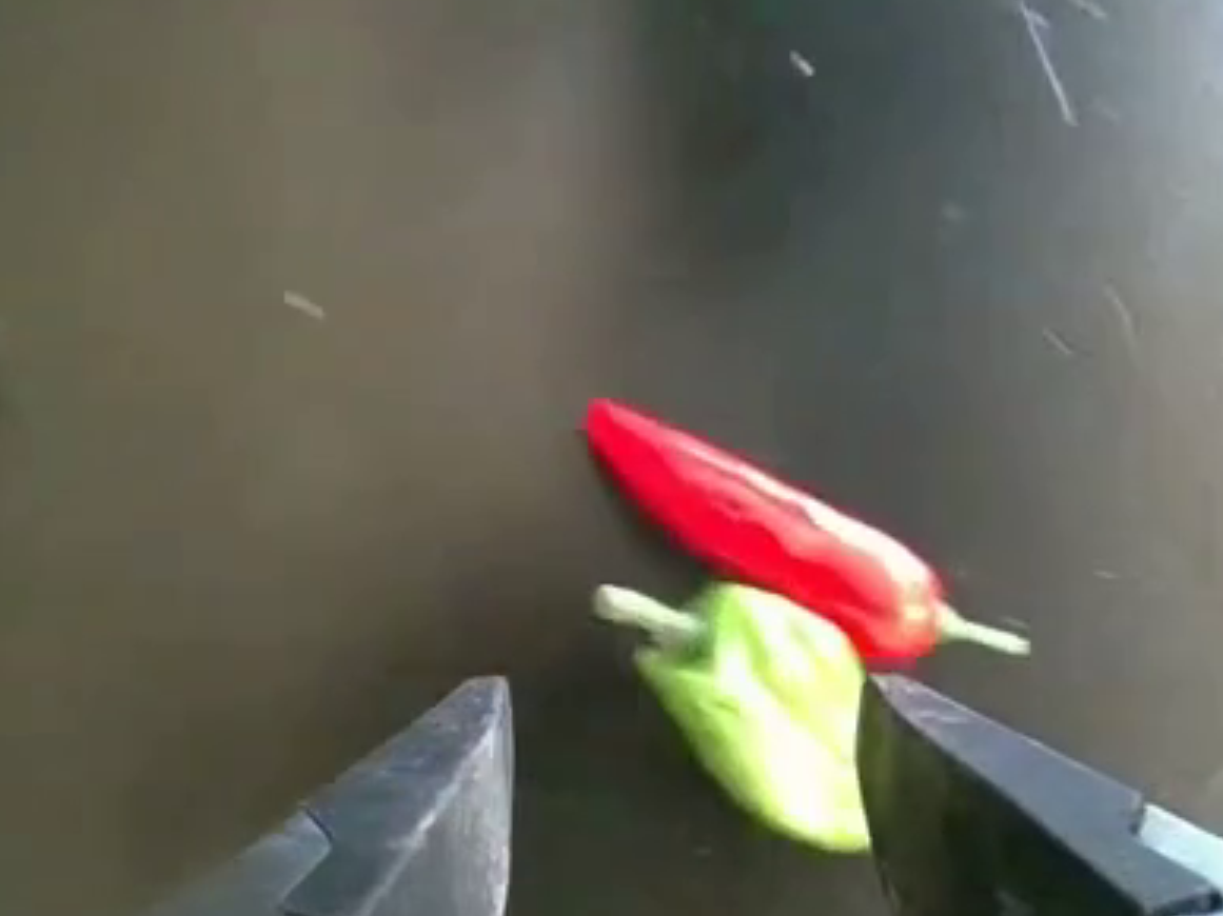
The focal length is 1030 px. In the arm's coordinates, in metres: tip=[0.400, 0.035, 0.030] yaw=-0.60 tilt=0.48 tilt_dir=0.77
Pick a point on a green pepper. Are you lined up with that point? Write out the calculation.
Green pepper: pixel (756, 709)
Going straight down, the gripper lands at: (677, 712)
Error right in the picture ~ 0.009 m
Error up in the picture ~ 0.000 m
Picture right, in the arm's axes = (cos(yaw), sin(yaw)) = (cos(-0.60), sin(-0.60)) = (0.825, -0.565)
Picture up, in the arm's axes = (-sin(yaw), cos(yaw)) = (0.565, 0.825)
Move = error right * picture right + error up * picture up = 0.009 * (0.825, -0.565) + 0.000 * (0.565, 0.825) = (0.007, -0.005) m
New position = tip + move = (0.400, 0.035) + (0.007, -0.005) = (0.407, 0.030) m
Distance to move = sqrt(0.007**2 + (-0.005)**2) = 0.009 m
Lined up (within 0.02 m)? 0.009 < 0.02, so yes
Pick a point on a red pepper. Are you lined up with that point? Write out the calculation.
Red pepper: pixel (763, 529)
Going straight down, the gripper lands at: (677, 712)
Error right in the picture ~ 0.012 m
Error up in the picture ~ 0.024 m
Picture right, in the arm's axes = (cos(yaw), sin(yaw)) = (cos(-0.60), sin(-0.60)) = (0.825, -0.565)
Picture up, in the arm's axes = (-sin(yaw), cos(yaw)) = (0.565, 0.825)
Move = error right * picture right + error up * picture up = 0.012 * (0.825, -0.565) + 0.024 * (0.565, 0.825) = (0.023, 0.013) m
New position = tip + move = (0.400, 0.035) + (0.023, 0.013) = (0.423, 0.048) m
Distance to move = sqrt(0.023**2 + 0.013**2) = 0.026 m
Lined up (within 0.02 m)? 0.026 >= 0.02, so no
